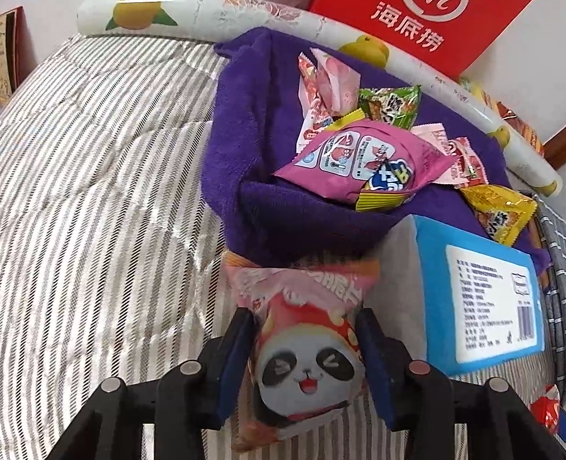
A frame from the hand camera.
viewer distance to the point at (x=467, y=79) ... 34 centimeters
lens-to-point at (x=303, y=376) distance ... 9 centimeters
camera-to-point at (x=475, y=356) distance ... 11 centimeters
the point at (x=391, y=303) depth (from camera) ... 14 centimeters
the point at (x=394, y=309) distance from viewpoint ... 13 centimeters
camera depth of the point at (x=200, y=302) ... 14 centimeters
